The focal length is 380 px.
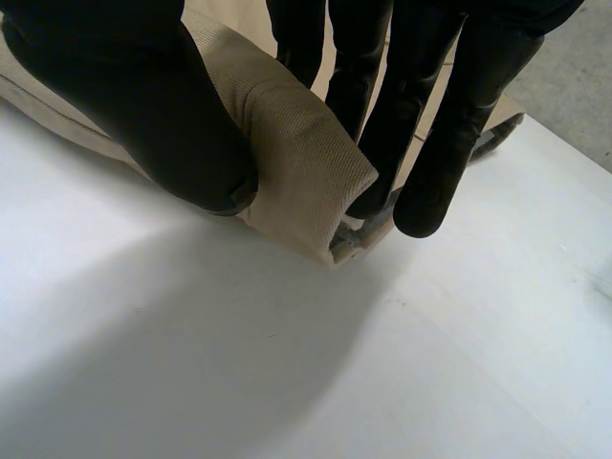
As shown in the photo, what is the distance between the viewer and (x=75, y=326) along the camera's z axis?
0.114m

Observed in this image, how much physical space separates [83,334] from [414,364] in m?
0.125

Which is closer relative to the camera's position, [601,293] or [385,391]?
[385,391]

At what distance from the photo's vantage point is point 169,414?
4.27 inches

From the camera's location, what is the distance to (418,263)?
0.206 meters

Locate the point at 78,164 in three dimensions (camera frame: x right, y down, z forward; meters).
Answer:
(-0.094, -0.026, 0.157)

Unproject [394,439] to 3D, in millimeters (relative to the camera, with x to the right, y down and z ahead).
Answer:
(32, 75, 132)

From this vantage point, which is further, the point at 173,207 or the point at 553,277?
the point at 553,277

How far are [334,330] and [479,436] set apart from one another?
0.230ft

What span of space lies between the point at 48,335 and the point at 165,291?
0.037 m

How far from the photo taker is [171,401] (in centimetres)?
11.1

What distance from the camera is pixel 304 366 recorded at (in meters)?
0.136

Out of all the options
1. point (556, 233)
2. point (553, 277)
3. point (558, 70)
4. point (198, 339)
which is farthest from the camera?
point (558, 70)

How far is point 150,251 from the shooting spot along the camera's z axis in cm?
14.2

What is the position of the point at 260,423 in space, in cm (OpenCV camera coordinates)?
(-1.3, 6.2, 11.7)

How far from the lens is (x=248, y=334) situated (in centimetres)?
13.6

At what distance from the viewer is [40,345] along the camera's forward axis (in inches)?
4.21

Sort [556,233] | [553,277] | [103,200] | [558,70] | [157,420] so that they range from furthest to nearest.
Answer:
[558,70], [556,233], [553,277], [103,200], [157,420]

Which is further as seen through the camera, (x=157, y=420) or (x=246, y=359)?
(x=246, y=359)

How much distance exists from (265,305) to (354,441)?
0.056 meters

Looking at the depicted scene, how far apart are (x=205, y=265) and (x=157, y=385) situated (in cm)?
4.9

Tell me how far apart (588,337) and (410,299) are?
0.130 m

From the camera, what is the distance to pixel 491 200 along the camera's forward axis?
299 millimetres
